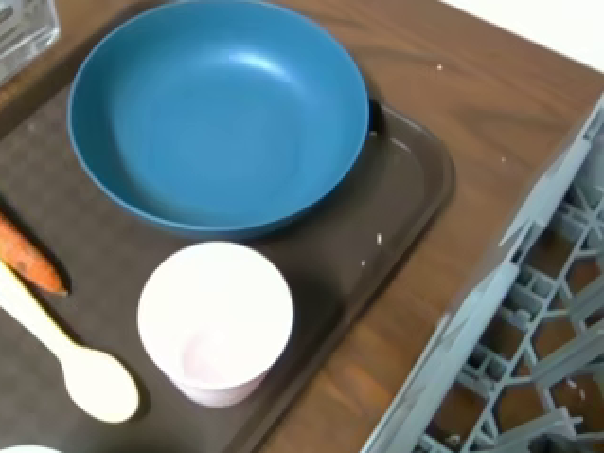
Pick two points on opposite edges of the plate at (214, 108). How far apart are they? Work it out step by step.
Actual size ≈ 20.1 cm
Edges: (67, 118), (370, 118)
Size in the image = 370 - 67 = 303 px
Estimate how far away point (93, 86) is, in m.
0.435
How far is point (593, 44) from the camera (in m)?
0.476
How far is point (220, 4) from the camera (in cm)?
45.2
